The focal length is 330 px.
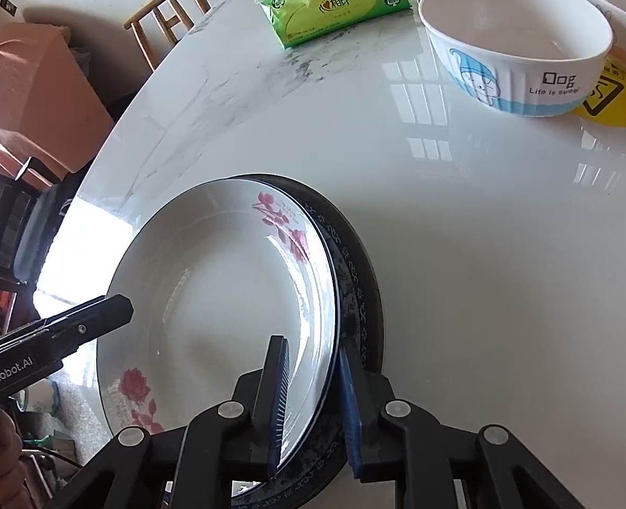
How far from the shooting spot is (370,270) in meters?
0.133

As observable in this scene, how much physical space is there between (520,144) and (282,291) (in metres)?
0.159

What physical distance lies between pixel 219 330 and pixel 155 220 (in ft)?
0.272

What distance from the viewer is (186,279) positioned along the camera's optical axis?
0.203 meters

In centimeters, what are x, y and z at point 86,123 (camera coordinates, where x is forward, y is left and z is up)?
(152.9, 137.1, 80.4)

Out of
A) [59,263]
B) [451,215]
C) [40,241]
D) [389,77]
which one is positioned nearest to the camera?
[451,215]

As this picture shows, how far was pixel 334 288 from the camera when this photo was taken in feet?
0.397

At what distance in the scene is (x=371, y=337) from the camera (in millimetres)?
121

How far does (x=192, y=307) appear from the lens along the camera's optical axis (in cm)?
19.6

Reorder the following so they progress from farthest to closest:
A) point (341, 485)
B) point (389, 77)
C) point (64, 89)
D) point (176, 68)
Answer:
1. point (64, 89)
2. point (176, 68)
3. point (389, 77)
4. point (341, 485)

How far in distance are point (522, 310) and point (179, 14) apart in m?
1.405

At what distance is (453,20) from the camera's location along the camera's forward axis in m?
0.152

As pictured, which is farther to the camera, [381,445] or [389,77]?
[389,77]

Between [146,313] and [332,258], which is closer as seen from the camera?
[332,258]

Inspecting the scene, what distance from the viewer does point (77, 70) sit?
134.9 centimetres

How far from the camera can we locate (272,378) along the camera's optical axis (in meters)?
0.093

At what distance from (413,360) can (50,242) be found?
1.465 m

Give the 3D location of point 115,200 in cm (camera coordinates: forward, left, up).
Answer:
(32.9, 22.9, 6.4)

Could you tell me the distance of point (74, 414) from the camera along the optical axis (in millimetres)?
1190

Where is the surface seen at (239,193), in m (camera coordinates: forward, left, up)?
(0.175, 0.040, 0.033)

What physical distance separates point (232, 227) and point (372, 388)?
0.130 metres

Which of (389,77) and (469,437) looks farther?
(389,77)

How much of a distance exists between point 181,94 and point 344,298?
1.211 ft
